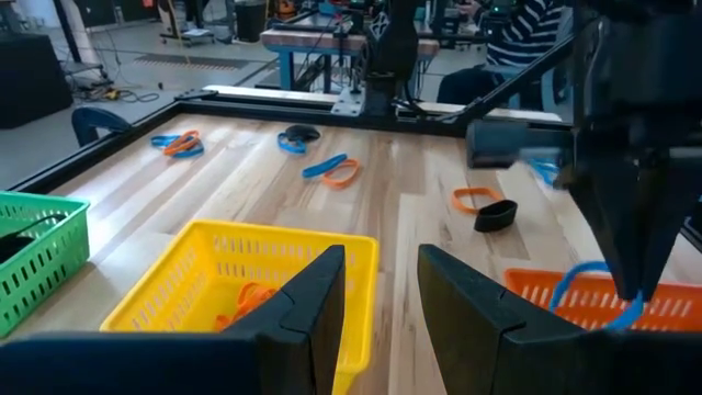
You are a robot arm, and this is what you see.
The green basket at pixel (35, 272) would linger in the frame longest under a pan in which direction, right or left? Left
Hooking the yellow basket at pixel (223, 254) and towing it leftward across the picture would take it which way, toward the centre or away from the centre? Away from the centre
